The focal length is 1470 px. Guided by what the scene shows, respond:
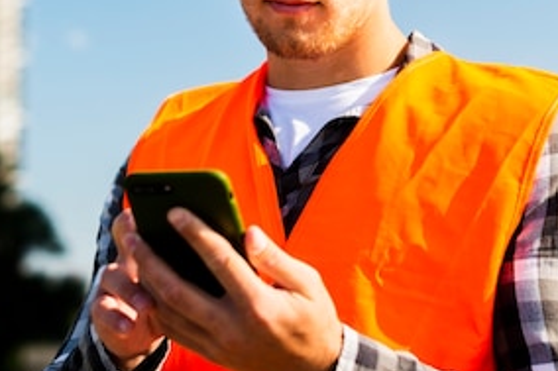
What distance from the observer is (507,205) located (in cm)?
142

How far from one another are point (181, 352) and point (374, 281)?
10.0 inches

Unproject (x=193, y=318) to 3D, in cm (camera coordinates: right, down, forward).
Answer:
(-7, 11, 119)

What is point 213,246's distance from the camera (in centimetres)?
115

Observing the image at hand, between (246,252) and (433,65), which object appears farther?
(433,65)

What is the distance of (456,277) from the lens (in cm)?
141

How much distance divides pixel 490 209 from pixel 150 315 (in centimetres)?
35

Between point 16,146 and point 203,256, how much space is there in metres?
79.8

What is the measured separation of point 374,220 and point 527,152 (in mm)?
165

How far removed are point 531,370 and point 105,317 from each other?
1.32 ft

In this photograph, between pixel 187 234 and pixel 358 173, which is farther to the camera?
pixel 358 173

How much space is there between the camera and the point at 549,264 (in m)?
1.41

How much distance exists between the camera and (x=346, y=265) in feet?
4.71

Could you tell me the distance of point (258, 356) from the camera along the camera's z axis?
119 cm

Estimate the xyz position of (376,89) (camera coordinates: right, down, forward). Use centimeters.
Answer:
(11, -11, 161)

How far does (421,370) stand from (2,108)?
7903cm

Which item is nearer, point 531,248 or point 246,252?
point 246,252

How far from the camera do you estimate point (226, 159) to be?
5.27ft

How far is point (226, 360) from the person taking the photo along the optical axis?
3.95ft

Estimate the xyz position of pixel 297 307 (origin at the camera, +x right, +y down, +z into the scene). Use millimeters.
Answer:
(15, 96, 1176)

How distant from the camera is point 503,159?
144 cm
